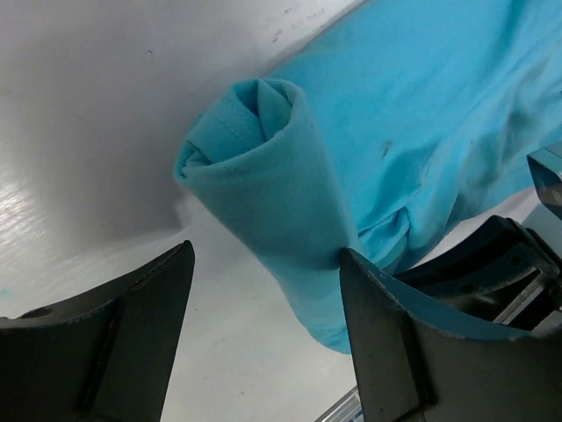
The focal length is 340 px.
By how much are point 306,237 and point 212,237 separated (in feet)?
0.183

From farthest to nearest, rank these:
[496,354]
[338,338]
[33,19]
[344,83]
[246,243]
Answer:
[338,338] > [344,83] > [246,243] > [33,19] > [496,354]

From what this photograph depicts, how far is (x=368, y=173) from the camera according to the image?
200 mm

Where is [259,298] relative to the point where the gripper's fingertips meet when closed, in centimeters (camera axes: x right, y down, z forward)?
(-0.7, 3.7, 7.1)

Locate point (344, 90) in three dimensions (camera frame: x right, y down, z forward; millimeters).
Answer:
(30, -58, 161)

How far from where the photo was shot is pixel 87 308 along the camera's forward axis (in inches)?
3.10

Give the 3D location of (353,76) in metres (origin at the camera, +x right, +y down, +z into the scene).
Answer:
(0.034, -0.064, 0.159)

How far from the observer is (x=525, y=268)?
20.2cm

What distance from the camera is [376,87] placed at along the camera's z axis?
0.554ft

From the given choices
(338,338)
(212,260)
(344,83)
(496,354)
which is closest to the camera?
(496,354)

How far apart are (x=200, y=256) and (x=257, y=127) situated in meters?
0.080

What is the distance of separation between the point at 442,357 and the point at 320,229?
0.291 feet

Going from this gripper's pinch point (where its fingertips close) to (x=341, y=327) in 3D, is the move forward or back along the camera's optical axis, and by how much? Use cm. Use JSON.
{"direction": "forward", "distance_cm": 5.3}

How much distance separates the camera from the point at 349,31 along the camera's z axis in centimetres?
14.7

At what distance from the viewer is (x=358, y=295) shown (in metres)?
0.117

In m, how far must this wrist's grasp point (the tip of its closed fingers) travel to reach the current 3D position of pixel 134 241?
0.059

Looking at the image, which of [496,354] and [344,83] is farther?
[344,83]

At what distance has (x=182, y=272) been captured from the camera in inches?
5.22

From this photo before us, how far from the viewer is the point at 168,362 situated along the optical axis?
118 millimetres

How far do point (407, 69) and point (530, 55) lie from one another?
97mm

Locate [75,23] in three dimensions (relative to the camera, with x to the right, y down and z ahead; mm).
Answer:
(-62, -57, 102)

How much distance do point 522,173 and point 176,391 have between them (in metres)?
0.327

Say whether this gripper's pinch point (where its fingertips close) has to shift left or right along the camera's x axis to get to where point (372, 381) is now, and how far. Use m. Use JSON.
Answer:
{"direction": "right", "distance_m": 0.033}

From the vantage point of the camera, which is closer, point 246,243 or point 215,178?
point 215,178

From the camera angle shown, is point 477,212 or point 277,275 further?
point 477,212

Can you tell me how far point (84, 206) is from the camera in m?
0.132

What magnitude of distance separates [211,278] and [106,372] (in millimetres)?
111
